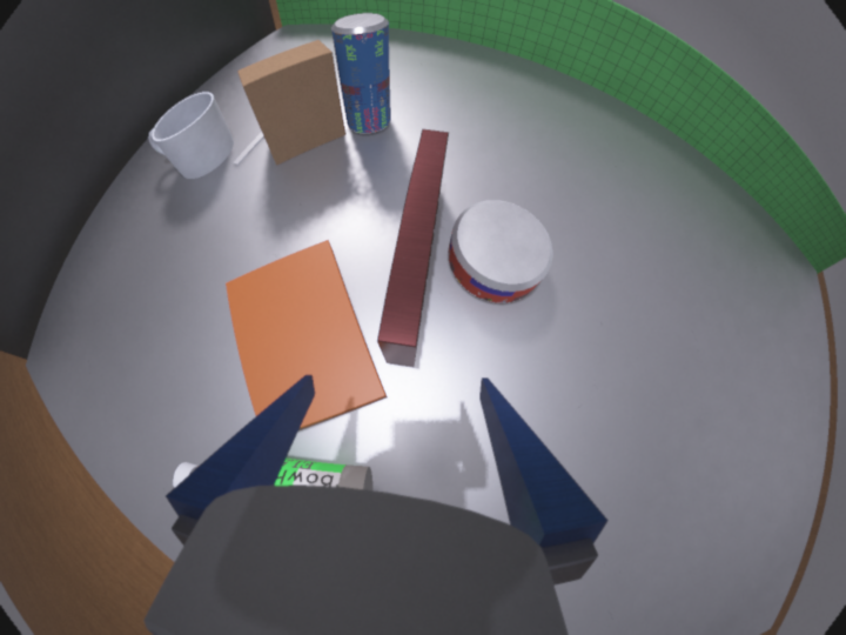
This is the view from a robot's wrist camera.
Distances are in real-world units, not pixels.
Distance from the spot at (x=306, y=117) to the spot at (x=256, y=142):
9.3 cm
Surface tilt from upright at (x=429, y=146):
90 degrees
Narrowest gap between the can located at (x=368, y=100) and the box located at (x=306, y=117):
0.5 cm
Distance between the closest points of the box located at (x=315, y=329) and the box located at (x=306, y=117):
13.7 cm
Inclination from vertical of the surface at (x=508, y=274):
90 degrees
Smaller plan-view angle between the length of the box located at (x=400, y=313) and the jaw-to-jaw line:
82 degrees
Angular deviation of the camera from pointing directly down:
18 degrees
